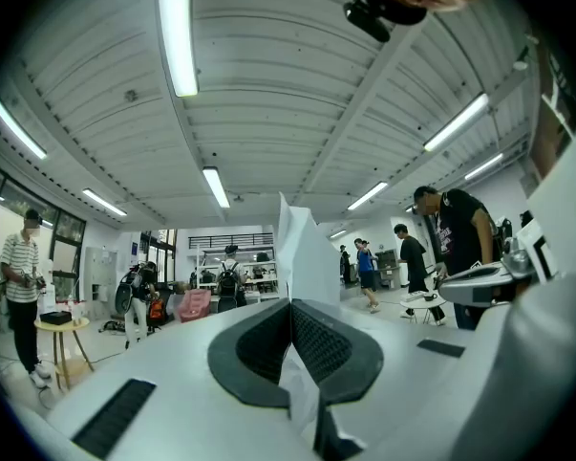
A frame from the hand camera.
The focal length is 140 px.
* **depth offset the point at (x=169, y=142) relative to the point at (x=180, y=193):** -1.2 meters
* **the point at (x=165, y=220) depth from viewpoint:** 3.5 meters
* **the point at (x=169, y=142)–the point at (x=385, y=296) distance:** 5.7 meters
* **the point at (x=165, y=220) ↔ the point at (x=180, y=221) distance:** 0.5 meters
